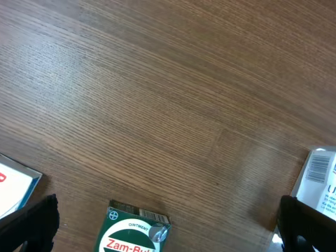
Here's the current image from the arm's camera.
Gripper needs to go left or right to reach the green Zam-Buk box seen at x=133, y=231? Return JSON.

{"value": "left"}

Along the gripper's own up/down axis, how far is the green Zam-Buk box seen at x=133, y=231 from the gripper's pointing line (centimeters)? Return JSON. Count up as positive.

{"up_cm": -10.7}

